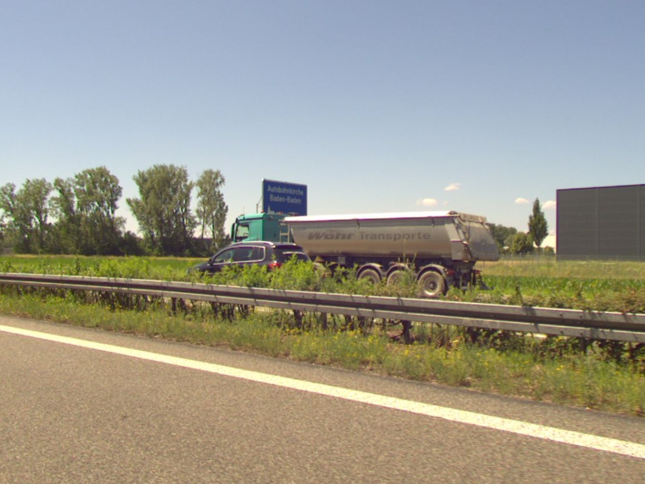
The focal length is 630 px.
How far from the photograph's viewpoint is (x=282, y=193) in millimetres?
39621

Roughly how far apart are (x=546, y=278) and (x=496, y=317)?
85 cm

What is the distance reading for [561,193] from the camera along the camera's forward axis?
261ft

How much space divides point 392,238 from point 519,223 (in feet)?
15.0

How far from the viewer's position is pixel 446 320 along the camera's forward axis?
8.26m

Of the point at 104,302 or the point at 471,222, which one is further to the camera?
the point at 471,222

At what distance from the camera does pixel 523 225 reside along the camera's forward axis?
66.1 ft

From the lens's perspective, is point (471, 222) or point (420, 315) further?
point (471, 222)

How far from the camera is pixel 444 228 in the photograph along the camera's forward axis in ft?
70.3

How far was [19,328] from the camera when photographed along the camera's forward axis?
11.5 m

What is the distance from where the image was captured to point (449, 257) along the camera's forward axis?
71.1ft

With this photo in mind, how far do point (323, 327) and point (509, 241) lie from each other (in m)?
11.5

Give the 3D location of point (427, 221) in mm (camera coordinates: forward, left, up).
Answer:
(21987, -3639, 703)

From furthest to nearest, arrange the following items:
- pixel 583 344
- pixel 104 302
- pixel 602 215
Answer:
pixel 602 215
pixel 104 302
pixel 583 344

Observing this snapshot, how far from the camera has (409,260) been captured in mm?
9167

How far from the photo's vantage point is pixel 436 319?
8.36m

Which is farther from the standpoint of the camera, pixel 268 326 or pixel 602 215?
pixel 602 215

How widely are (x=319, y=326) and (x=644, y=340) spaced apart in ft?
15.4

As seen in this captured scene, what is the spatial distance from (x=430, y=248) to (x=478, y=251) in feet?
6.01

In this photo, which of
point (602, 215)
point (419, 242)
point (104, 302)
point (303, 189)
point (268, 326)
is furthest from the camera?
point (602, 215)

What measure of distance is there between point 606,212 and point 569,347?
74531mm

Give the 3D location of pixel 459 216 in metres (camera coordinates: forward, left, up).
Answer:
(21.09, -4.55, 0.82)

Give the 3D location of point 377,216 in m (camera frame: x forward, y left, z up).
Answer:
(23.10, -2.03, 0.91)
